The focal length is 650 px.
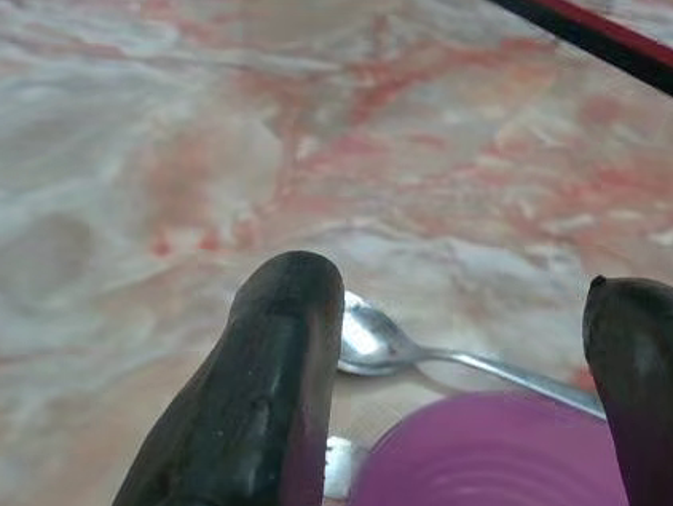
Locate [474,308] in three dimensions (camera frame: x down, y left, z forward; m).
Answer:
(0.027, -0.068, 0.310)

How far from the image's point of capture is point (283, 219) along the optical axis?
0.363 meters

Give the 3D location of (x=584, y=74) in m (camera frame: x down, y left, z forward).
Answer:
(-0.169, -0.235, 0.582)

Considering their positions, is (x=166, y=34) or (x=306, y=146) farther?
(x=166, y=34)

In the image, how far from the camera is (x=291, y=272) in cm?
9.1

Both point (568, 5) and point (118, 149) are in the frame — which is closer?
point (118, 149)

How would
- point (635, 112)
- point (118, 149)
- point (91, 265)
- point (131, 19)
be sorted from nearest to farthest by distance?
1. point (91, 265)
2. point (118, 149)
3. point (635, 112)
4. point (131, 19)

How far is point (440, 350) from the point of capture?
28.6 cm

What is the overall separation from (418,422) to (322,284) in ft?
0.229

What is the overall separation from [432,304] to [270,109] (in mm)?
230

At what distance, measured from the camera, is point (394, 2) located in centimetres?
72.8

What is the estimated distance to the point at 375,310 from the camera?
0.972 feet

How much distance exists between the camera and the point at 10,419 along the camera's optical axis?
0.253 metres

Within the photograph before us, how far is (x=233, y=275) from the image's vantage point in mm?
323

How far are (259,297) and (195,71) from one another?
0.480 metres

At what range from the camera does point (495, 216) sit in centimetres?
37.7

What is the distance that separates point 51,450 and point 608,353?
0.213 metres

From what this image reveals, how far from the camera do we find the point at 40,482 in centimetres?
23.2

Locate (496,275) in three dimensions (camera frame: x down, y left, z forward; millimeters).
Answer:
(12, -84, 331)

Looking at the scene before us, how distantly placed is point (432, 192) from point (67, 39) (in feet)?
1.198

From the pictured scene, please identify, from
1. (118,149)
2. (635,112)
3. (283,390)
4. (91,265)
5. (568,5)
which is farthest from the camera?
(568,5)

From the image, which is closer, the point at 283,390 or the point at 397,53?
the point at 283,390

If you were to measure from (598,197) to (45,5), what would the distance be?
53.9 centimetres
